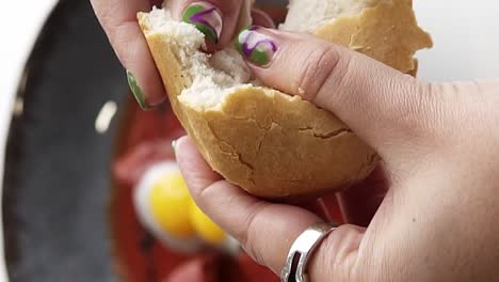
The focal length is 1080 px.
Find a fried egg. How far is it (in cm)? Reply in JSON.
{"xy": [176, 213], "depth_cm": 45.4}
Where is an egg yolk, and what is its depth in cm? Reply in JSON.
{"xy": [172, 205], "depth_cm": 45.3}
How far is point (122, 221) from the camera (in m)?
0.46
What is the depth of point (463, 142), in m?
0.29
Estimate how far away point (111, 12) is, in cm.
33.2
